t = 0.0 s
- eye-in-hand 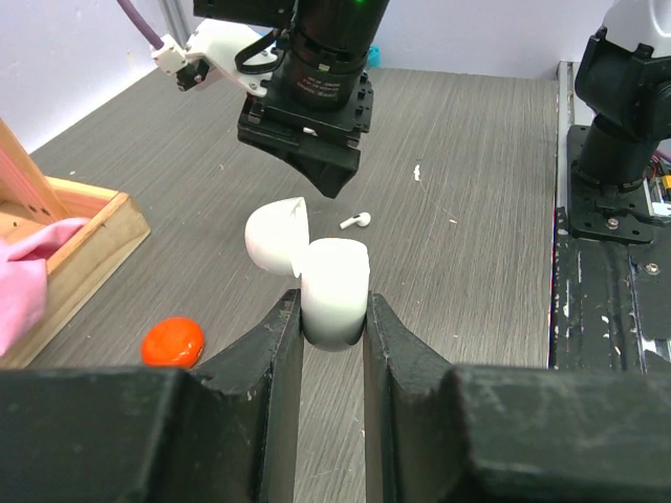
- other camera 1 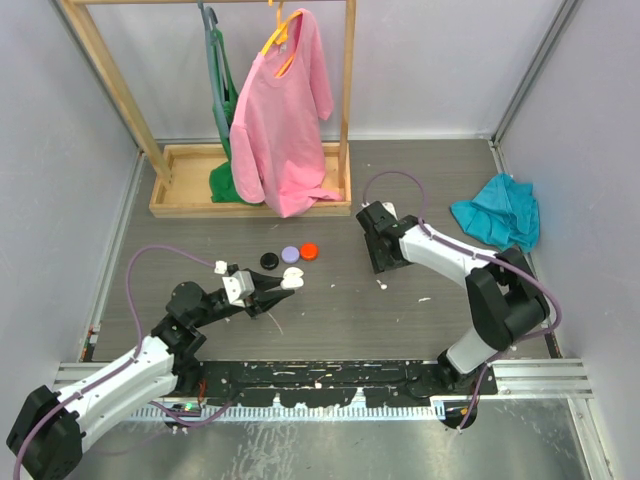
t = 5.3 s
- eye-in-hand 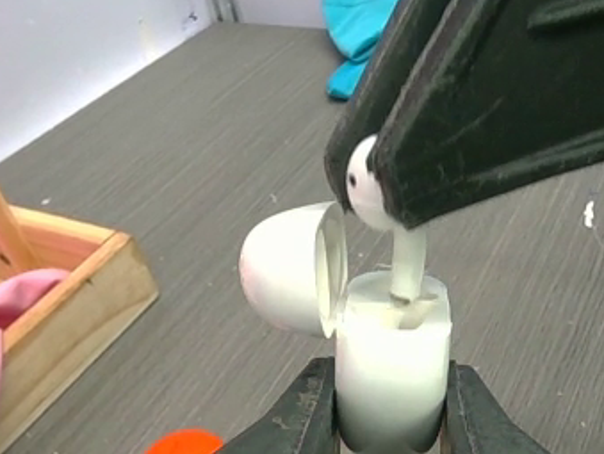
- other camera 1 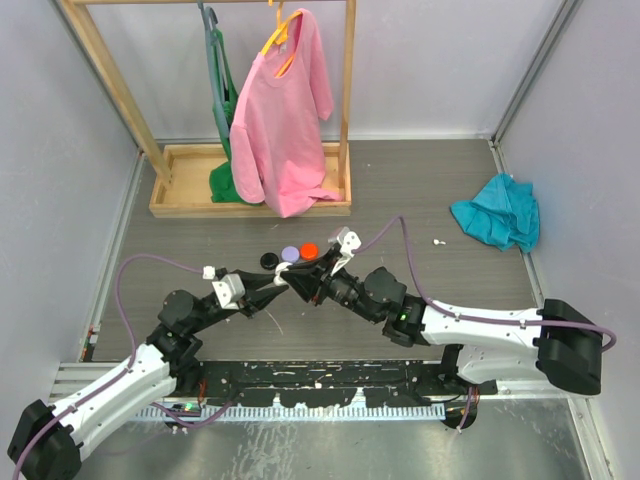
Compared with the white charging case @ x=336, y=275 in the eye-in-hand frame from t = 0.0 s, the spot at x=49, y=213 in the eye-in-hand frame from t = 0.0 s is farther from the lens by 12.7 inches.
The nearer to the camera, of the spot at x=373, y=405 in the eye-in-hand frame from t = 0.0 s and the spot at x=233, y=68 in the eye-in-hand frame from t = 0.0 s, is the spot at x=373, y=405 in the eye-in-hand frame from t = 0.0 s.
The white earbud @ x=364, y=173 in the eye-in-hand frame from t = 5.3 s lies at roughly 4.5 inches from the camera.
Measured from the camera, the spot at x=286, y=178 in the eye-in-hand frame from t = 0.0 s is 19.6 inches away.
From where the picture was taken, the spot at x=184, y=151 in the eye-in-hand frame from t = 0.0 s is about 22.0 inches away.
